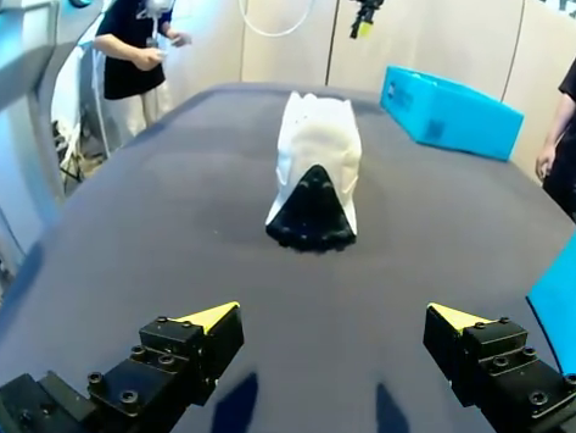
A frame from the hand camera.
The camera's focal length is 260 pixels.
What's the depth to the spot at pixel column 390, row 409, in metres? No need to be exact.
around 0.13 metres
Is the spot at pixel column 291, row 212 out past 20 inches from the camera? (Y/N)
N
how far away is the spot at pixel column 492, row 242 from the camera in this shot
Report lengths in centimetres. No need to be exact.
around 25 centimetres
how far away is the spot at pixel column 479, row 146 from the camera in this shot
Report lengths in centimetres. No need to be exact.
around 48 centimetres
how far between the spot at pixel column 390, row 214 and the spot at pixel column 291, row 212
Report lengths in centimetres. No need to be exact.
around 14 centimetres
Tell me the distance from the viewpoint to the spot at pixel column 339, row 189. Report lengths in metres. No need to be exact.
around 0.22 metres
